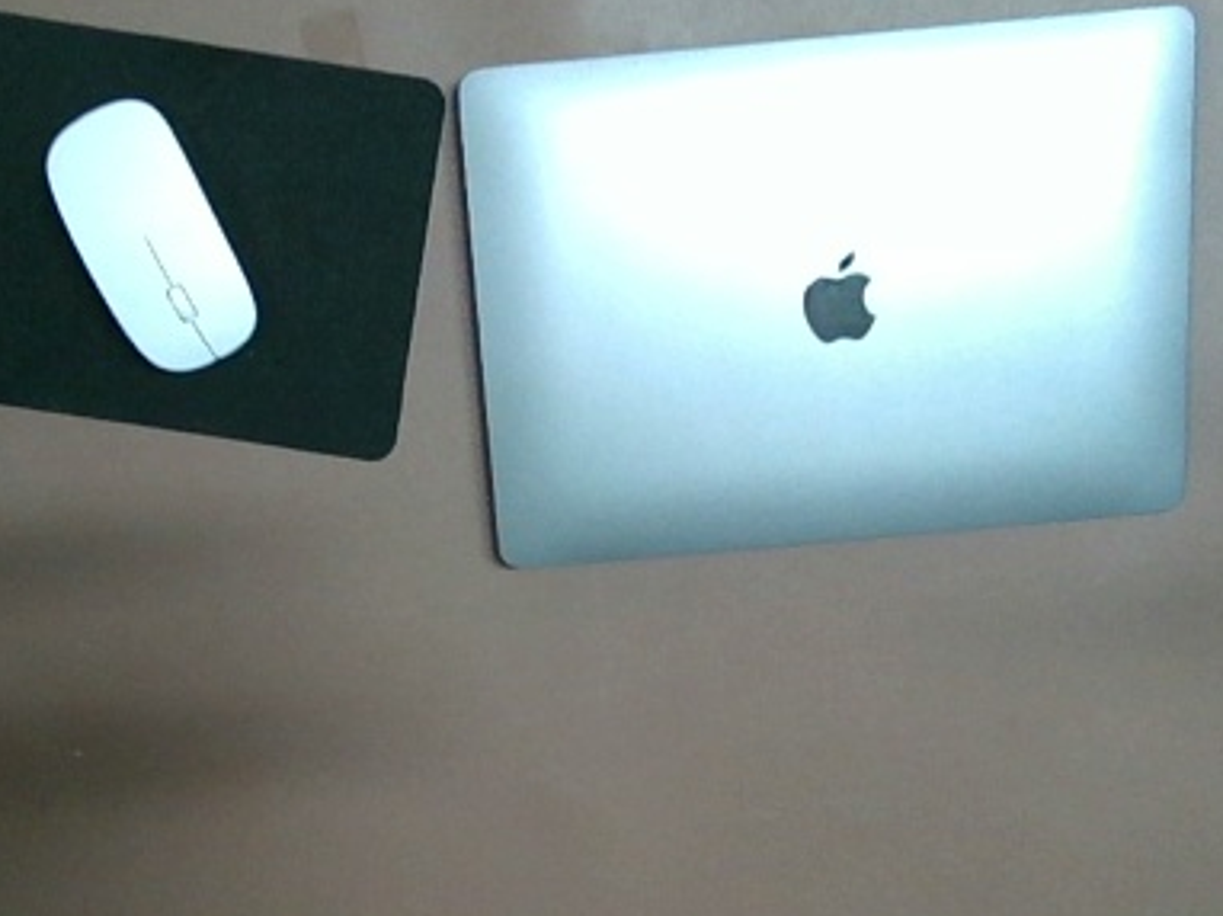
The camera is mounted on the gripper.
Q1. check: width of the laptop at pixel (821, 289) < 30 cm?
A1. yep

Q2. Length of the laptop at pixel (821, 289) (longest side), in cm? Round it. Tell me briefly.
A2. 30 cm, roughly.

